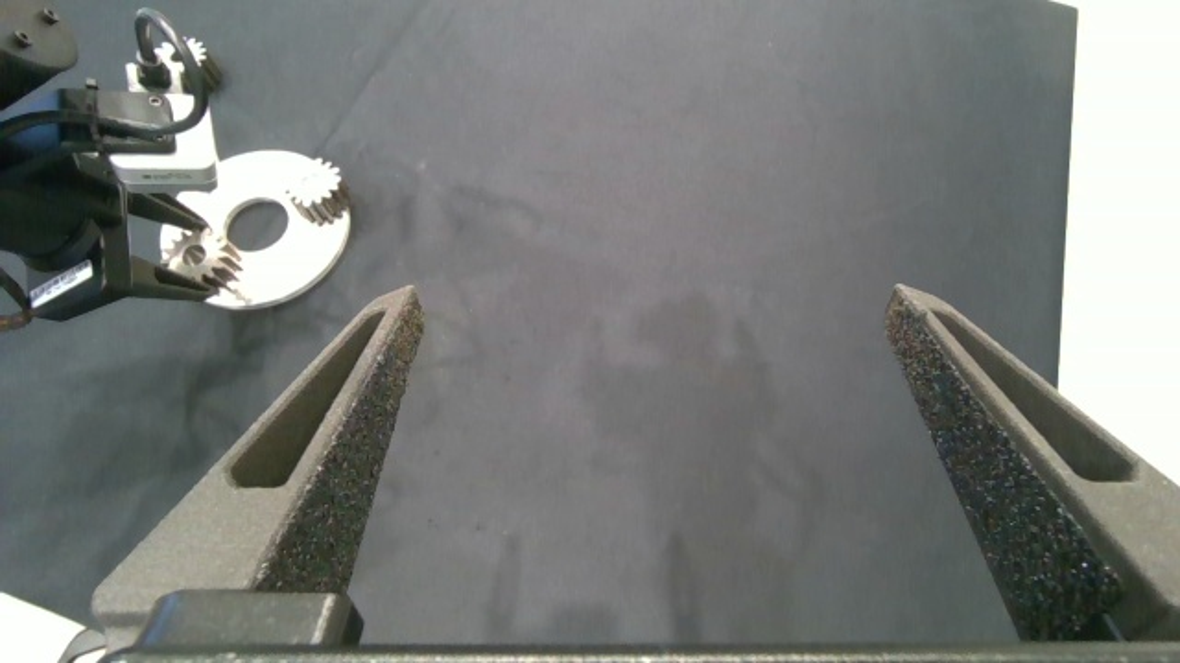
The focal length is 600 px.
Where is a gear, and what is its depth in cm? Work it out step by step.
Position in the image: (318, 194)
Endpoints: (304, 217), (340, 175)
Size in pixels = sqrt((340 - 304)^2 + (217 - 175)^2) = 55 px
Physical size ≈ 4.2 cm
Depth = focal length * physical size / size in pixels = 600 * 4.2 / 55 = 45.8 cm
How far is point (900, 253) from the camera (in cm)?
48.0
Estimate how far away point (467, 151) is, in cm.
50.2
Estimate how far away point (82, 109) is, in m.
0.279
